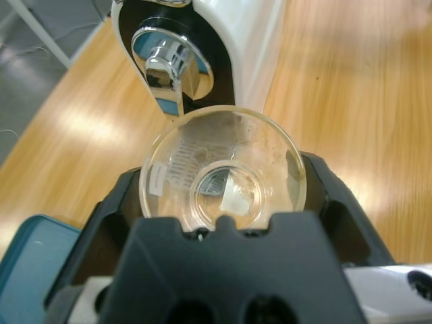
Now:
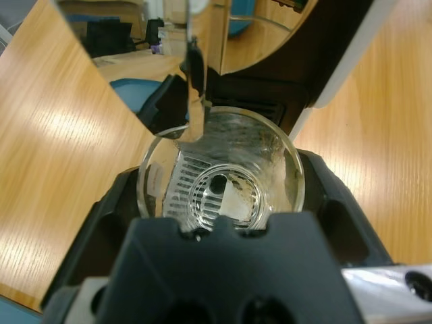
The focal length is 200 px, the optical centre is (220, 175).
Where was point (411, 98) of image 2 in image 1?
[339, 116]
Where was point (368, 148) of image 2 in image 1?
[303, 147]
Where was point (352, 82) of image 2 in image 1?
[300, 104]
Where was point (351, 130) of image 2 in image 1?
[294, 135]
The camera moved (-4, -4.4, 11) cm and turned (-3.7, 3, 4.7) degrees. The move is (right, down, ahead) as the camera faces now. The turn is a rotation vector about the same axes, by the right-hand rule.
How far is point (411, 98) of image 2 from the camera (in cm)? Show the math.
In image 1: (339, 116)
Lens distortion: too large to triangulate
Depth by eye ≈ 20.5 cm
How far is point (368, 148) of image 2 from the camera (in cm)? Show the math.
In image 1: (303, 147)
Lens distortion: small
With the camera's turn undone = (303, 147) rotated by (3.7, -3, -4.7) degrees = (289, 128)
Disparity in x = 289 - 368 = -79 px
Pixels from centre = 289 - 220 = 69 px
Depth = (focal length × move right - pixels from centre × move ahead) / disparity = (200 × (-4) - 69 × 11) / (-79) = (-800 - 759) / (-79) = -1559 / (-79) = 19.7 cm
